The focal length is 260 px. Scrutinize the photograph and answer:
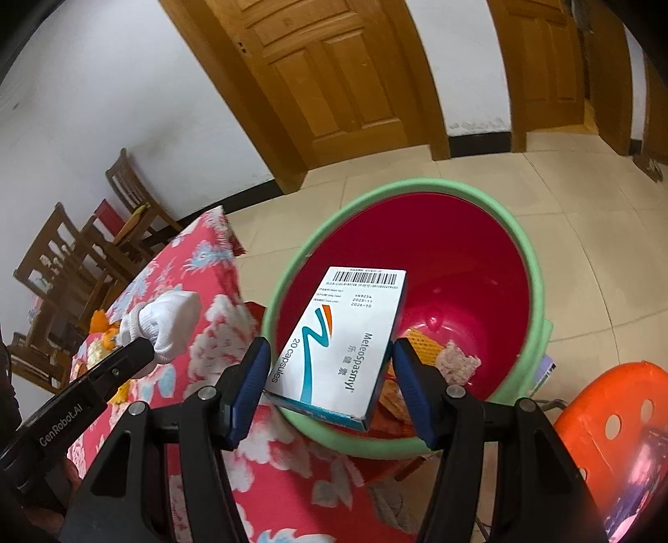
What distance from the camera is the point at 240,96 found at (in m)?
1.013

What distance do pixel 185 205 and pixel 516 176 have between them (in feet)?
6.981

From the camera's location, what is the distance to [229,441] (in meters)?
0.060

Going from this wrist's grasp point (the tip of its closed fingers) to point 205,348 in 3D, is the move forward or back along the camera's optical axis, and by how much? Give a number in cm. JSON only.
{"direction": "forward", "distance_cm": 8.1}

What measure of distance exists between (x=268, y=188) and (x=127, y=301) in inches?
50.22

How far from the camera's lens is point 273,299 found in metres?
0.252

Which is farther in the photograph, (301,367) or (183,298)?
(183,298)

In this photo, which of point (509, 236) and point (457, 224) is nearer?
point (509, 236)

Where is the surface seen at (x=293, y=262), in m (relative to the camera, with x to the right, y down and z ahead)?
(-0.041, -0.015, 0.273)

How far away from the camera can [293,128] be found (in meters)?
1.337

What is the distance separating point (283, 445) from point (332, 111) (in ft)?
4.888

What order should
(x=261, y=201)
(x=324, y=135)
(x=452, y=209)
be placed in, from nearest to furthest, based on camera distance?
(x=452, y=209), (x=324, y=135), (x=261, y=201)

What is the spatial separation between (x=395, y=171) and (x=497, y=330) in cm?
112.1

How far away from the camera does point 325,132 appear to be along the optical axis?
4.372 ft

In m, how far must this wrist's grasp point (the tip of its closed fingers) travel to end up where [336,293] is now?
0.030

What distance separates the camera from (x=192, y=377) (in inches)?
7.66

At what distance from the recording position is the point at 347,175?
4.457ft

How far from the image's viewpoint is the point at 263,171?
1402mm

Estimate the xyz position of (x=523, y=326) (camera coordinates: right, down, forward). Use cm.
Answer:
(14.6, 3.8, 15.3)

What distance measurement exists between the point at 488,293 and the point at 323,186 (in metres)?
1.264

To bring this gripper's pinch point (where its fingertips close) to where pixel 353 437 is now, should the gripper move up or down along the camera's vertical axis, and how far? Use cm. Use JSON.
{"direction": "down", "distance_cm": 6.5}

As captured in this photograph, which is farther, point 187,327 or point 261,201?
point 261,201

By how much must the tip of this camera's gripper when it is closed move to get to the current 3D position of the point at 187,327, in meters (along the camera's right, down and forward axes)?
(-0.093, -0.004, 0.014)

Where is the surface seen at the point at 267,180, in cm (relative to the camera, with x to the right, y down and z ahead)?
(-39.2, -58.5, 145.2)

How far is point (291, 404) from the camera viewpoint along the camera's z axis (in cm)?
10.1

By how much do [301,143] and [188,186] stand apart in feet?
2.835

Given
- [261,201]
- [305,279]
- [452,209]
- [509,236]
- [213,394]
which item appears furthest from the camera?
[261,201]
